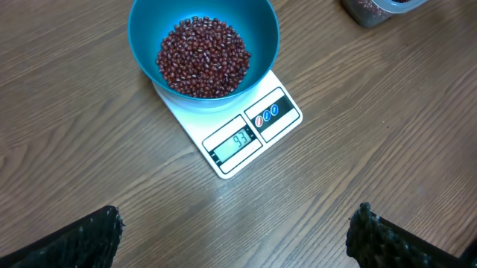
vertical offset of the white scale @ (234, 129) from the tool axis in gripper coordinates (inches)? down by 2.6 inches
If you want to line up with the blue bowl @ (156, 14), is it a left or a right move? left
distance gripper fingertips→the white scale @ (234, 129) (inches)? 9.4 inches
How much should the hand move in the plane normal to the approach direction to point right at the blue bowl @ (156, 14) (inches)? left by 4.0 inches; up by 2.9 inches
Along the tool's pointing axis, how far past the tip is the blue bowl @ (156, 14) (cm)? 25.5 centimeters
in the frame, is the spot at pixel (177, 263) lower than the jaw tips yes
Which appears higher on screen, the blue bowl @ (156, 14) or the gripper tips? the blue bowl @ (156, 14)
